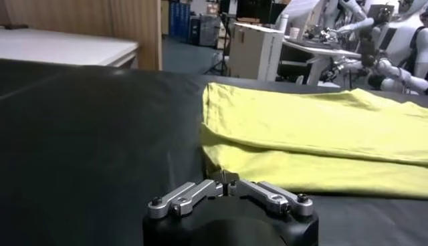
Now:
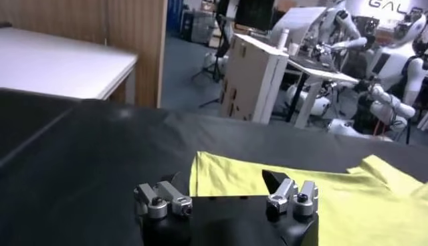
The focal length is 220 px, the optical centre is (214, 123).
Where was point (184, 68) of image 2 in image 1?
[192, 67]
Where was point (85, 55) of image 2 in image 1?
[88, 40]
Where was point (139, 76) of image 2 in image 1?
[141, 61]
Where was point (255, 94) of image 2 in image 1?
[255, 75]
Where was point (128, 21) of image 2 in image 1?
[129, 14]
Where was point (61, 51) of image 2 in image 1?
[68, 38]
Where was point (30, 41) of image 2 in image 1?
[42, 33]
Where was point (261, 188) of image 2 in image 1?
[228, 106]
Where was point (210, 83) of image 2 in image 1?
hidden
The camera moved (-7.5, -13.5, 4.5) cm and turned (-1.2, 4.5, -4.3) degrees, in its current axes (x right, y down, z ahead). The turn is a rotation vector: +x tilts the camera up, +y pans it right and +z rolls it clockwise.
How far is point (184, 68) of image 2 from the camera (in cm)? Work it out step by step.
In image 1: (192, 67)
Lens distortion: small
Without the rotation = (192, 67) rotated by (1.2, -4.5, 4.3) degrees = (179, 59)
Disparity in y = 59 - 68 = -9 px, too small to triangulate
Depth by eye ≈ 304.5 cm
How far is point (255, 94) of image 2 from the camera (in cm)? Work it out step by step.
In image 1: (255, 75)
Lens distortion: small
Without the rotation = (255, 75) rotated by (1.2, -4.5, 4.3) degrees = (241, 73)
Disparity in y = 73 - 94 = -21 px
Pixels from centre = 73 - 123 = -50 px
Depth = (focal length · move down - pixels from centre · move ahead) / disparity = (220 · (-13.5) - (-50) · 4.5) / (-21) = (-2970 - (-225)) / (-21) = -2745 / (-21) = 130.7 cm
